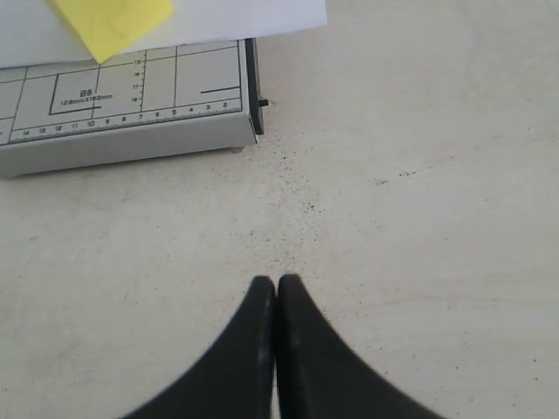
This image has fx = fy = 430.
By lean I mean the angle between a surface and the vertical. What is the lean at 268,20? About 89°.
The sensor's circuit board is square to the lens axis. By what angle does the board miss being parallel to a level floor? About 26°.
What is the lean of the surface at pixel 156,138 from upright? About 0°.
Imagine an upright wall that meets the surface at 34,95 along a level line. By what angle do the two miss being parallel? About 89°.
